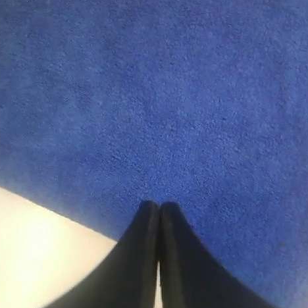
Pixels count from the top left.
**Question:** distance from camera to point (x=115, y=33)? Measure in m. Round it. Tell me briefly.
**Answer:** Around 0.17 m.

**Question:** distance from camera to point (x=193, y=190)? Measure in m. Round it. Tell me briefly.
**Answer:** Around 0.17 m.

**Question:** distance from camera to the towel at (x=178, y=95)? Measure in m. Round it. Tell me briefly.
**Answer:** Around 0.17 m.

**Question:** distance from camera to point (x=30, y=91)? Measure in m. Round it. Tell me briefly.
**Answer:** Around 0.19 m.

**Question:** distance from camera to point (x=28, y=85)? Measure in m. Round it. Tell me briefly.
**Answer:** Around 0.19 m.

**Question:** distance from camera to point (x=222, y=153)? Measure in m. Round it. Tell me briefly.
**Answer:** Around 0.16 m.

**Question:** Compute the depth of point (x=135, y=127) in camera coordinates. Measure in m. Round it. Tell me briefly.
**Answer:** Close to 0.17 m.

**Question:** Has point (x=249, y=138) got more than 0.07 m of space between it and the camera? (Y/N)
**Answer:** Y

